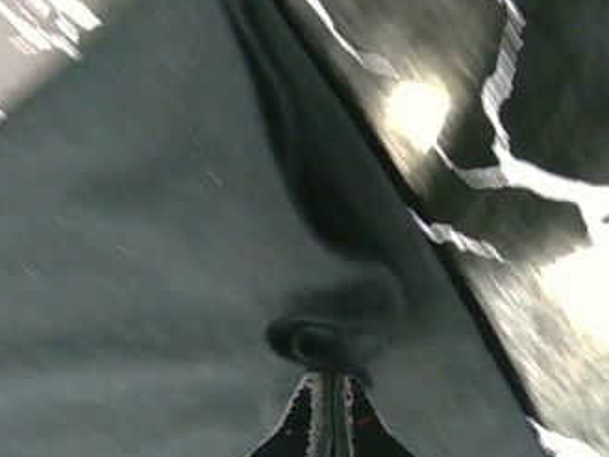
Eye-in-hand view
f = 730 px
need distance the spot at pixel (x=71, y=337) to the spot at pixel (x=443, y=189)
Give it in centimetres. Write numbers in words.

eleven centimetres

which is nearer, the spot at pixel (x=352, y=324) or the spot at pixel (x=71, y=337)

the spot at pixel (x=352, y=324)

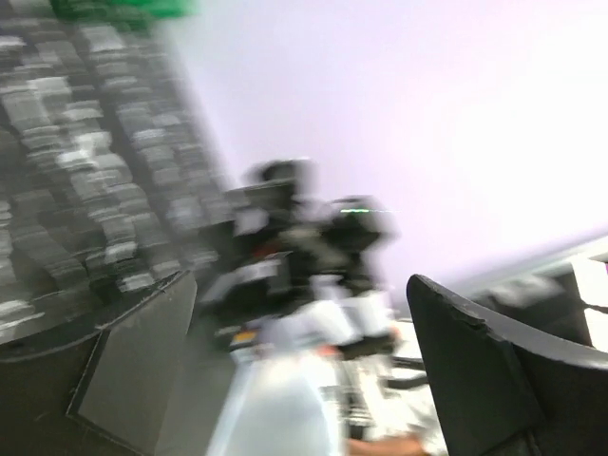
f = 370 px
need distance the spot at pixel (x=325, y=261) to the spot at pixel (x=338, y=90)
Give it in centimetres. Write numbers in words.

forty-nine centimetres

which is nearer, the spot at pixel (x=151, y=228) or the spot at pixel (x=446, y=194)

the spot at pixel (x=151, y=228)

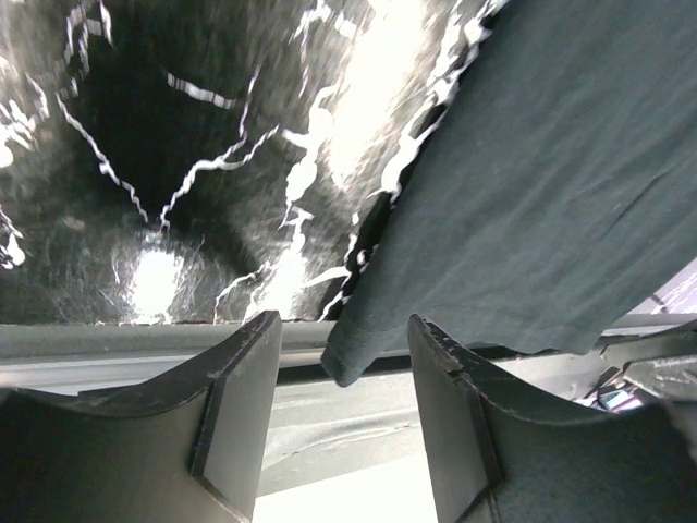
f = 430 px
need distance the spot at pixel (x=565, y=270) to the spot at pixel (x=656, y=133)
Give it in centimetres. Write numbers in words.

eight centimetres

which is nearer, the spot at pixel (x=656, y=133) or the spot at pixel (x=565, y=270)

the spot at pixel (x=656, y=133)

